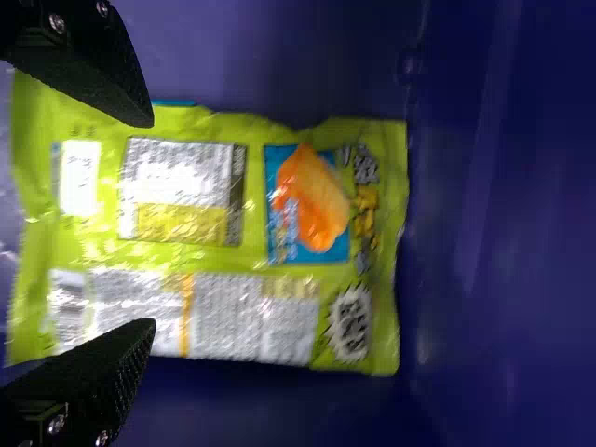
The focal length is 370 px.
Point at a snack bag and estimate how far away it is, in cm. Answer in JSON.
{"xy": [251, 237], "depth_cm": 20.7}
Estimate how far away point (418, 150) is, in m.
0.243
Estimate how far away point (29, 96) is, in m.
0.202
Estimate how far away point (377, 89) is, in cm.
25.1
